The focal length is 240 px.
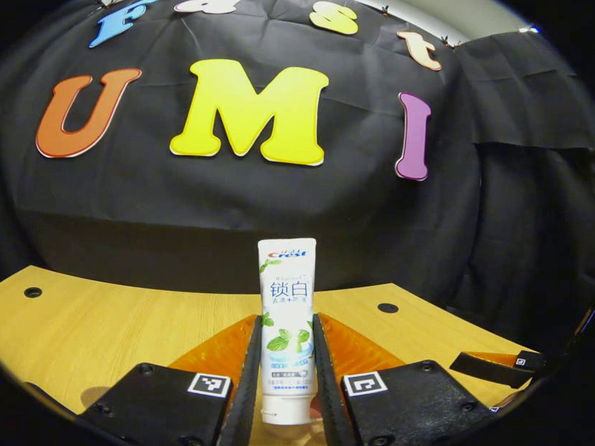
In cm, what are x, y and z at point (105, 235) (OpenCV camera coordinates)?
(-40.0, 3.2, 35.9)

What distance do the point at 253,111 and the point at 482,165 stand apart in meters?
0.799

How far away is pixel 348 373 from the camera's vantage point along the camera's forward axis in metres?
0.076

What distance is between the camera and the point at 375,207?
573 millimetres

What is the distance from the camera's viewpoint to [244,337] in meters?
0.110

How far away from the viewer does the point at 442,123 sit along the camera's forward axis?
60.6 centimetres

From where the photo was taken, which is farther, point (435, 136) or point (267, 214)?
point (435, 136)

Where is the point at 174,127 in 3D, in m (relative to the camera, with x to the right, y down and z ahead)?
(-0.250, -0.222, 0.386)

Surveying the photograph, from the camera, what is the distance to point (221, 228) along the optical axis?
45.4 cm

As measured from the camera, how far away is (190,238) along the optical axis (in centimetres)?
43.5

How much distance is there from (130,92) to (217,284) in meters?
0.542

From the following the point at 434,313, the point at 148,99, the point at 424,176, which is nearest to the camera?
the point at 148,99

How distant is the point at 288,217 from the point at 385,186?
0.277 metres

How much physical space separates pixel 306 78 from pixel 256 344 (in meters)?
0.596

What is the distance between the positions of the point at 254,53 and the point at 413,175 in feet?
1.845

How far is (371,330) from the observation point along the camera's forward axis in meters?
0.382

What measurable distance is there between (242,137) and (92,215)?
0.379m

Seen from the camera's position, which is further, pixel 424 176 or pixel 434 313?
pixel 424 176

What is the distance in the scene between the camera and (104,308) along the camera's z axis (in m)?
0.288

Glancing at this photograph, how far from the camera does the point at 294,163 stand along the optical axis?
1.604 feet

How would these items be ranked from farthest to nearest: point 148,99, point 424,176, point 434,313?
point 424,176, point 434,313, point 148,99

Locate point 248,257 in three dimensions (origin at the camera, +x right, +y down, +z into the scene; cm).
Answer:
(-10.6, 8.6, 48.8)
